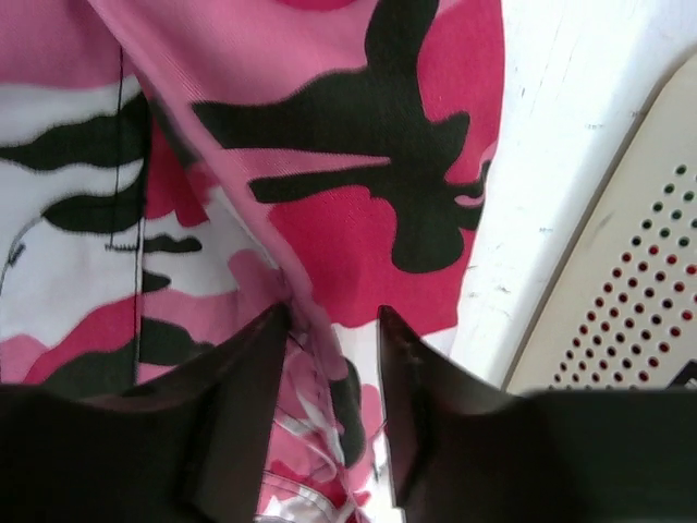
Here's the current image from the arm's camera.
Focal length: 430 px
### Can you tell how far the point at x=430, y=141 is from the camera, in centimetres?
12.3

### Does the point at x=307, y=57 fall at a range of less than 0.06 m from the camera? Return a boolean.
false

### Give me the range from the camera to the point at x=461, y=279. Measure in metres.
0.175

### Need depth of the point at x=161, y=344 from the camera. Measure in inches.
6.5

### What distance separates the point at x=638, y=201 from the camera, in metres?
0.234

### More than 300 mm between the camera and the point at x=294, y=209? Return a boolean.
false

